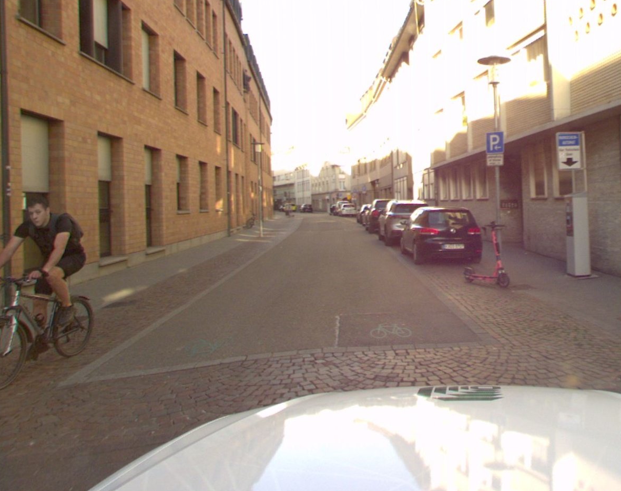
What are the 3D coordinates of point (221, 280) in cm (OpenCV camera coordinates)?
(-175, 73, 1234)

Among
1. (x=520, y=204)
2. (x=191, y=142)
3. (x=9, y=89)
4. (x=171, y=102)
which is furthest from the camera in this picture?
(x=191, y=142)

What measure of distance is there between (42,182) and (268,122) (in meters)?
50.8

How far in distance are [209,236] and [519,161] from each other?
14.2 metres

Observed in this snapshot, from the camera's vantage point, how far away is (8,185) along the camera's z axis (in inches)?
412

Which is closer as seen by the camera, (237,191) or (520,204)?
(520,204)

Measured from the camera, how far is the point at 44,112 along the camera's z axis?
38.9 feet

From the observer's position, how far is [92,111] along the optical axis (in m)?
13.8

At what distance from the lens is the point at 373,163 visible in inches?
2336

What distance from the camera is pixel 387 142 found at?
4539cm

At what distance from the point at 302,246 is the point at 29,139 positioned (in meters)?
9.61

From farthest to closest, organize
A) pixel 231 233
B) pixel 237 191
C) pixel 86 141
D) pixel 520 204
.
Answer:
pixel 237 191
pixel 231 233
pixel 520 204
pixel 86 141

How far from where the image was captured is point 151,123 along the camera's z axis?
17.7 metres

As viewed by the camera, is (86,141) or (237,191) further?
(237,191)

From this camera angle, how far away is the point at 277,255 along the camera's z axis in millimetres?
16890

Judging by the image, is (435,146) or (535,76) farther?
(435,146)

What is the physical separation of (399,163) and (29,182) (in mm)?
29615

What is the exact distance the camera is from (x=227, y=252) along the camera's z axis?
19916mm

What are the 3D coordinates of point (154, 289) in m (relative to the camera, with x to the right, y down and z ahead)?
(-3.02, 0.85, 12.19)

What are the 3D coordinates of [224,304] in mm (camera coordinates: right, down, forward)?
(-1227, 906, 9060)

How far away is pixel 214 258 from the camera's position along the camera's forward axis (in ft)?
59.2

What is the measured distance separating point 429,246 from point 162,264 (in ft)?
26.7

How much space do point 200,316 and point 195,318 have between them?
17 centimetres
